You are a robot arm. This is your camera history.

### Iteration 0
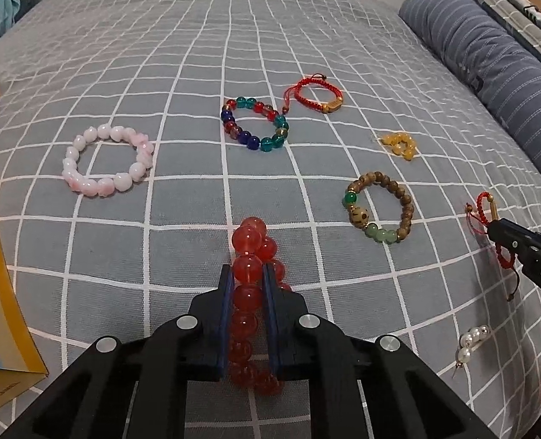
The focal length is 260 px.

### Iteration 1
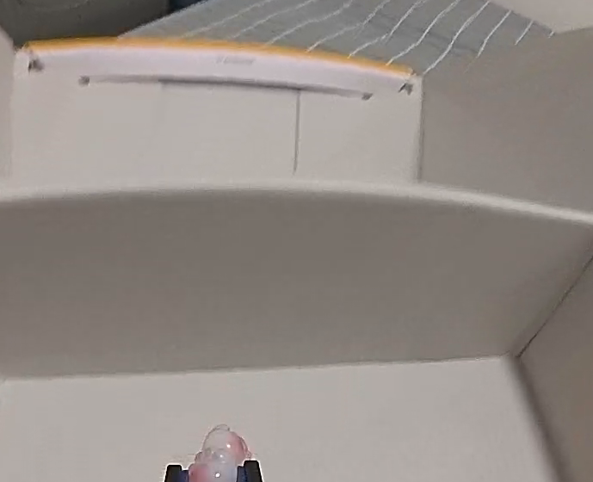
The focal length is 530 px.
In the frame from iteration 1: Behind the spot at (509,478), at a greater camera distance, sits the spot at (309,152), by 0.18 m.
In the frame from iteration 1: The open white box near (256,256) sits 0.22 m from the camera.
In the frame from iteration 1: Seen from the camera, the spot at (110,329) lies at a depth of 0.23 m.
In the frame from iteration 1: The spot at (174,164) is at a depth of 0.40 m.
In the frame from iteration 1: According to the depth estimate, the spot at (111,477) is 0.21 m from the camera.
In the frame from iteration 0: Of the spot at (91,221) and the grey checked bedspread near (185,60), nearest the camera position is the spot at (91,221).
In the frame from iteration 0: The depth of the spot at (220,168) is 0.17 m.
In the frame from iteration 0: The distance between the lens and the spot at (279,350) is 0.07 m.
